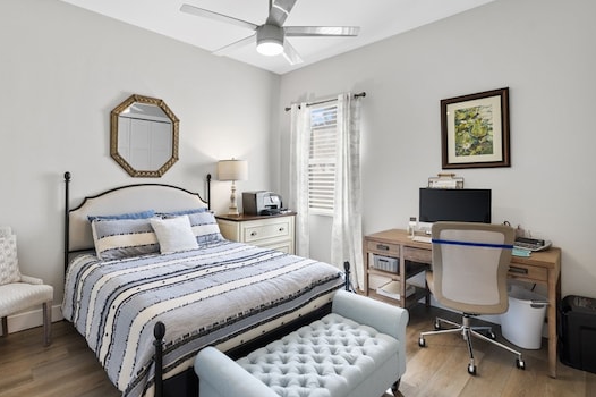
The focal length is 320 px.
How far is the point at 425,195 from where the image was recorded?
10.3 feet

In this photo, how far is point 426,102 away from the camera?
10.9 feet

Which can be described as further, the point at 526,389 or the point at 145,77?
the point at 145,77

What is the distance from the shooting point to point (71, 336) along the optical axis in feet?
8.66

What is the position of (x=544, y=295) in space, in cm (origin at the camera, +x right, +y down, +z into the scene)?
(196, 77, 272)

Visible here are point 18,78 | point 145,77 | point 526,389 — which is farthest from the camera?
point 145,77

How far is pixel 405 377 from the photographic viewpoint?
2247mm

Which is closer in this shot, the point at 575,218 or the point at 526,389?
the point at 526,389

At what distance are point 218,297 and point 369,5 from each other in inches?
108

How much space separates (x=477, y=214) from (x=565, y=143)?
828 millimetres

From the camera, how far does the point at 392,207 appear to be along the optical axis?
3626 millimetres

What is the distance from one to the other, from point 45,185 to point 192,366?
89.4 inches

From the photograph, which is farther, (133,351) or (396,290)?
(396,290)

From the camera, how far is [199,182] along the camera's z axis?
391 cm

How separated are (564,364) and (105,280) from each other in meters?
3.22

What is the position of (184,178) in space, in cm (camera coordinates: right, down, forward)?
(-135, -24, 376)

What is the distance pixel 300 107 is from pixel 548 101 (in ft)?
8.62

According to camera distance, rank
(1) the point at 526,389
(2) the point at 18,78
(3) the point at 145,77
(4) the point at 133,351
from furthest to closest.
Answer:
(3) the point at 145,77 → (2) the point at 18,78 → (1) the point at 526,389 → (4) the point at 133,351

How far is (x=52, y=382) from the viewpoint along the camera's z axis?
204cm

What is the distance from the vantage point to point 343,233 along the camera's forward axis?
3928 mm

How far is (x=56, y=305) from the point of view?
287cm

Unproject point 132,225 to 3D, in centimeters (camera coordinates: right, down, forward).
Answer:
(-150, 24, 285)

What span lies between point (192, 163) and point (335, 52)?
223cm
